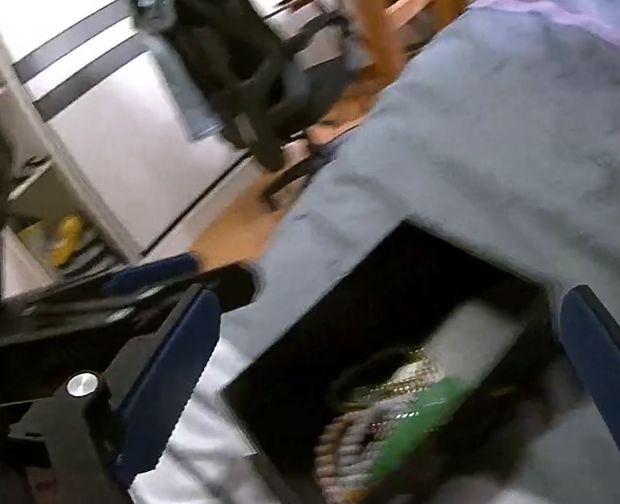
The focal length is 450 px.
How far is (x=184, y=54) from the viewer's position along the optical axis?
1313 millimetres

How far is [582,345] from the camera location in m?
0.09

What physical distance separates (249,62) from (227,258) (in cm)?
78.0

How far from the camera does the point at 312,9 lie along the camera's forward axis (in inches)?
86.64

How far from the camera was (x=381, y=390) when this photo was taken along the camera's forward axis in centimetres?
28.6

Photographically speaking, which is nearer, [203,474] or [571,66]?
[203,474]

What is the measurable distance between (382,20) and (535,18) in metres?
0.29

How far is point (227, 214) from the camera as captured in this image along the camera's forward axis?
2168mm

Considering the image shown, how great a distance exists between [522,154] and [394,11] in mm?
476

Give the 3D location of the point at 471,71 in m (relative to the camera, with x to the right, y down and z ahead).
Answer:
(0.166, -0.186, 0.420)

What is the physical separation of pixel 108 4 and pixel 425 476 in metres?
2.21

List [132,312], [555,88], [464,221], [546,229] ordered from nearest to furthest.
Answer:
[132,312] < [546,229] < [464,221] < [555,88]

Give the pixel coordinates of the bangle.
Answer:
(417, 417)

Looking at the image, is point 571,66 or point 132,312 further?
point 571,66

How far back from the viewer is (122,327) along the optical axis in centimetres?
14.1

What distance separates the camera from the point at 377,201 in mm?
390

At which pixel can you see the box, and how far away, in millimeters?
[349,304], 292 millimeters

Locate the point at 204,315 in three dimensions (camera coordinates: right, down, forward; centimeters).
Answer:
(-2.8, 1.7, 11.5)

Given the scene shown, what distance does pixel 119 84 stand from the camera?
6.072 feet
